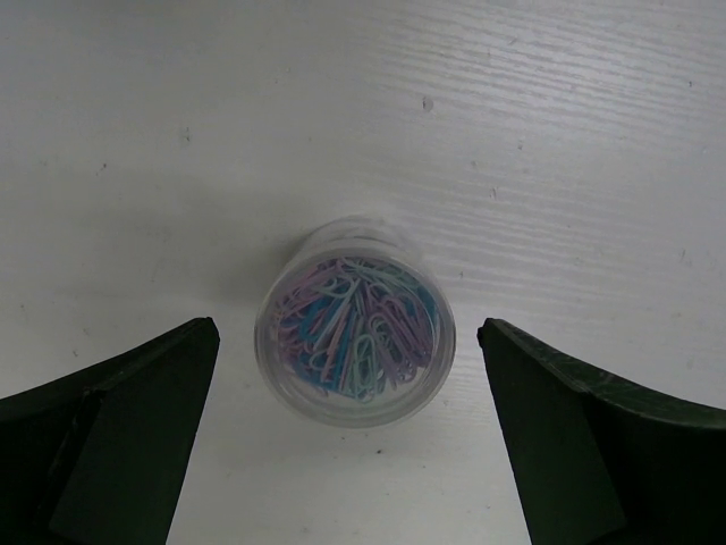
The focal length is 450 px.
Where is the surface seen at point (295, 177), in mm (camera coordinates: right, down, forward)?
(-26, -38, 166)

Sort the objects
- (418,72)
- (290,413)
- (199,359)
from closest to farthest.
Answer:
(199,359) → (418,72) → (290,413)

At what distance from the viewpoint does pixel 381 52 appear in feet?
0.507

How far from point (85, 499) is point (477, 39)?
0.557 feet

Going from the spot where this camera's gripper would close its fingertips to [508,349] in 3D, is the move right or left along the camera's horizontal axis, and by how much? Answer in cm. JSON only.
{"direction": "right", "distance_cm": 4.6}

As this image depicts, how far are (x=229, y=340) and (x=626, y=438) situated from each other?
15.0 centimetres

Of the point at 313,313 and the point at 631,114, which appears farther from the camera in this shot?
the point at 631,114

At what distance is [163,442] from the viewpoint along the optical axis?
4.38 inches

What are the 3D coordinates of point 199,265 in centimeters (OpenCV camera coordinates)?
(-6.6, -0.5, 17.4)

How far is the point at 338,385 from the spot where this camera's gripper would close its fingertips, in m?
0.020

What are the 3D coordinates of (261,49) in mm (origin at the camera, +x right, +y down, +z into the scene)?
(-37, -80, 154)

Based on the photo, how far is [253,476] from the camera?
0.660ft

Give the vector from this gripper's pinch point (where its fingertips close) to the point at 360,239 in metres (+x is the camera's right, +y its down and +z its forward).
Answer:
(0.003, -0.032, 0.022)

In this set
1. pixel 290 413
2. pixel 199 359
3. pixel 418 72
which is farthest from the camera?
pixel 290 413

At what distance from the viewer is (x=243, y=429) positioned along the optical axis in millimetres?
194

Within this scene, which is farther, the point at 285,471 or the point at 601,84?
the point at 285,471

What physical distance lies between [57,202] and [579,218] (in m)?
0.200

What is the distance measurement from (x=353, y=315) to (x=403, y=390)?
29mm

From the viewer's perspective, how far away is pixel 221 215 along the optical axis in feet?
0.555

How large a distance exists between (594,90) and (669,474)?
14.3 centimetres

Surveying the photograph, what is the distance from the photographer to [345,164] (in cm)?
16.5

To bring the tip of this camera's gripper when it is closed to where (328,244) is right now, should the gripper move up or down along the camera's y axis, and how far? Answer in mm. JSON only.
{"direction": "up", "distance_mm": 29}

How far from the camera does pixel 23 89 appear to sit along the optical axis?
0.514ft

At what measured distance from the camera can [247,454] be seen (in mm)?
198

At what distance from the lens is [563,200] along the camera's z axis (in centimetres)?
16.9

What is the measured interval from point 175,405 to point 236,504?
0.372ft
